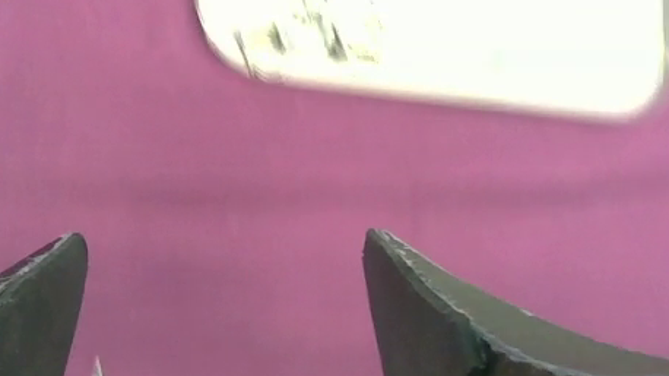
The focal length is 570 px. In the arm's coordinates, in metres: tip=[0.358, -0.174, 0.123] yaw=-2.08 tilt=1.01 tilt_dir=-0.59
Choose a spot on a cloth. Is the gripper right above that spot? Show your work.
Cloth: pixel (3, 84)
Spot straight below the gripper: (205, 241)
Offset right in the picture ≈ -0.089 m
Offset up in the picture ≈ 0.067 m
Picture right, in the arm's axes = (cos(yaw), sin(yaw)) = (cos(-2.08), sin(-2.08)) = (-0.487, -0.873)
Picture up, in the arm's axes = (-sin(yaw), cos(yaw)) = (0.873, -0.487)
Move = offset right · picture right + offset up · picture up = -0.089 · (-0.487, -0.873) + 0.067 · (0.873, -0.487) = (0.102, 0.045) m
Goal = tip + move = (0.358, -0.174) + (0.102, 0.045) = (0.460, -0.129) m
Length of the move = √(0.102² + 0.045²) = 0.111 m
Lined up (within 0.02 m)? 0.111 ≥ 0.02, so no
